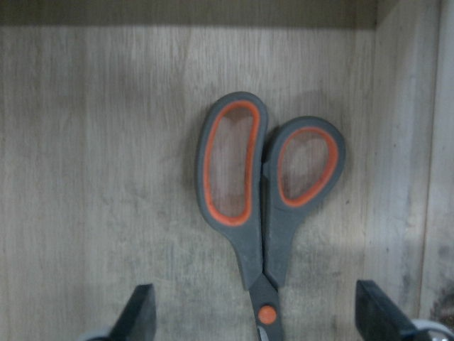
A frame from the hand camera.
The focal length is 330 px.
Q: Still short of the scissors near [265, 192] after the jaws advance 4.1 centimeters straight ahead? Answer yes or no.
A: No.
